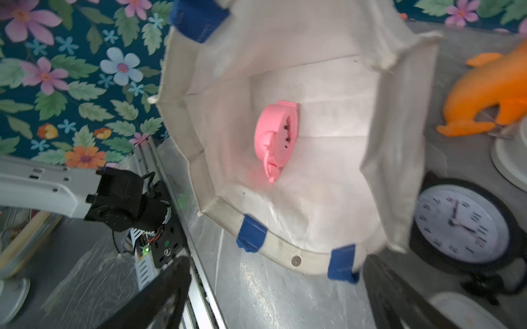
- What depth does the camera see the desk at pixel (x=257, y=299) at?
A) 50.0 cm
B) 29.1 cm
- B
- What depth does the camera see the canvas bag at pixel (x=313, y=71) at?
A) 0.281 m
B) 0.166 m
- A
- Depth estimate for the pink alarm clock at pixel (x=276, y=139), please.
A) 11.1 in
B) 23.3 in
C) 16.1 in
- A
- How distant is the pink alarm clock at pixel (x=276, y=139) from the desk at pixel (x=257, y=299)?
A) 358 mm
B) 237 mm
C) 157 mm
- B
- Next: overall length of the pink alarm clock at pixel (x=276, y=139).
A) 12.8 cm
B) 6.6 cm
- A
